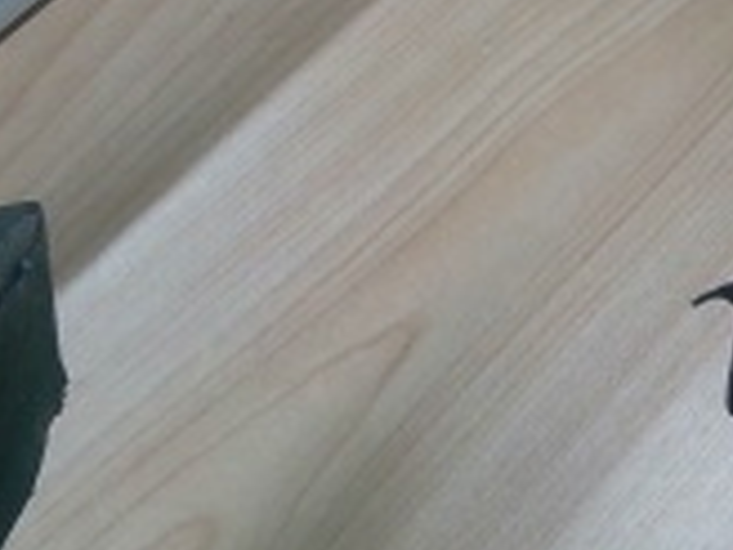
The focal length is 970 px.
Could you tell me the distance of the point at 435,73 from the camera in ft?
0.629

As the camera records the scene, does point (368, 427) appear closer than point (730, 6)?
Yes

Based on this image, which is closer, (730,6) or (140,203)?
(140,203)

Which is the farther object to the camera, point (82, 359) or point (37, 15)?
point (37, 15)

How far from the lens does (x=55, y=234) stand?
172 mm

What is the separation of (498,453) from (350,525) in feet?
0.093

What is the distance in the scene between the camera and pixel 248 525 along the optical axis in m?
0.159

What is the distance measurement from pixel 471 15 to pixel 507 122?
0.082ft

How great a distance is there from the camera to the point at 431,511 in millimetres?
163

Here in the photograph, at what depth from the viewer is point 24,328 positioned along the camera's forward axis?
0.304 ft

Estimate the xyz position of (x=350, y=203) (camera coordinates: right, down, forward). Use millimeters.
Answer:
(-3, -13, 180)

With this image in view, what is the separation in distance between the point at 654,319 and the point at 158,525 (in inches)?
3.74

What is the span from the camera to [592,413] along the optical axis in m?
0.172

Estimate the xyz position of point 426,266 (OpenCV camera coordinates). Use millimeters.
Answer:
(11, -2, 178)

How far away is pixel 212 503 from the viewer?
0.160 m

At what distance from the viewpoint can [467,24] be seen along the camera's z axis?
0.644 feet

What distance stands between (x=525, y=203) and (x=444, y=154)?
0.058 feet

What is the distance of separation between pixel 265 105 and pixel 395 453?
0.070 meters

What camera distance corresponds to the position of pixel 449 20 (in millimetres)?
196

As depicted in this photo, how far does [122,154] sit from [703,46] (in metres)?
0.118

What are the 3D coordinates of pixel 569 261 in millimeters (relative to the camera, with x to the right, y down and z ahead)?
(37, -3, 181)
